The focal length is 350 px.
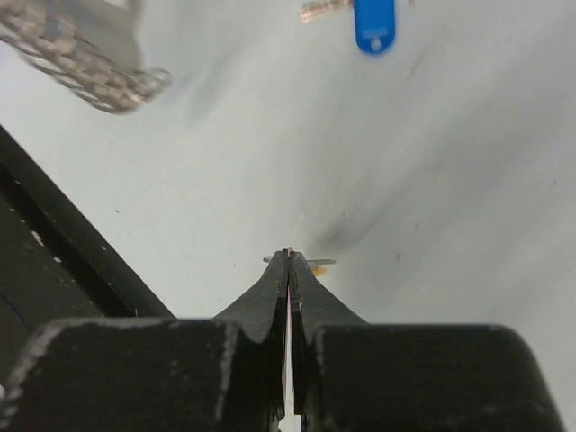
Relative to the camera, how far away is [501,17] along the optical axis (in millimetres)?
182

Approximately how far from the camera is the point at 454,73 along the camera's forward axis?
19.0 centimetres

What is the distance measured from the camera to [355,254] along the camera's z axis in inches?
8.26

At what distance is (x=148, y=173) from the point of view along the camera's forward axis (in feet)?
0.806

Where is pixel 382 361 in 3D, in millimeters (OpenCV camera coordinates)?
(8, 13, 32)

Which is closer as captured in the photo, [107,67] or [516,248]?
[107,67]

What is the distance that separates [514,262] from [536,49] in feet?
0.365

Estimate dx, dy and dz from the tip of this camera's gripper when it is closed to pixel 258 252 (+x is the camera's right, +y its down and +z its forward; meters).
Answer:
(-0.020, 0.005, 0.077)

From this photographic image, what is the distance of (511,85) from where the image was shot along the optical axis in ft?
0.600

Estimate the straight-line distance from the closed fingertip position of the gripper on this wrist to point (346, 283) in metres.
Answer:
0.075

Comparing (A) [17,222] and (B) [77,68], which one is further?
(A) [17,222]

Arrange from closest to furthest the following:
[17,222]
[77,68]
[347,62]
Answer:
1. [77,68]
2. [347,62]
3. [17,222]

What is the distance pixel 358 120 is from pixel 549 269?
0.130 meters

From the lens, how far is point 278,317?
82 millimetres

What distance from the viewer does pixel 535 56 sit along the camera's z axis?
179 mm

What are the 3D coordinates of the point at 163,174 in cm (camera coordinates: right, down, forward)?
(-8.9, -3.0, 24.2)

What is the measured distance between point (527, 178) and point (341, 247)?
10.6cm

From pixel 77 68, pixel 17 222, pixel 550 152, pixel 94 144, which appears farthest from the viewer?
pixel 17 222

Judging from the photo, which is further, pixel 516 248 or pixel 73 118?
pixel 73 118

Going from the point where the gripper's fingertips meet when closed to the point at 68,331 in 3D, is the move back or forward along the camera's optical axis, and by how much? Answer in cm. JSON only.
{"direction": "back", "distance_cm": 11.5}

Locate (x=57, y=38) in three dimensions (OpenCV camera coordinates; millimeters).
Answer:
(-94, -72, 139)

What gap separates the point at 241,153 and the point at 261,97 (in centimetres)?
3.7

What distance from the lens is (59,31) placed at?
13.9cm

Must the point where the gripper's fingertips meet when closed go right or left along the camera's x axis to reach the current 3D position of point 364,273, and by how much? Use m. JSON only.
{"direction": "right", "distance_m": 0.044}

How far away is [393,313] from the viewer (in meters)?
0.205

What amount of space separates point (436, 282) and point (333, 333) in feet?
0.601

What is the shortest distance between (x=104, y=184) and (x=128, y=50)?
0.097m
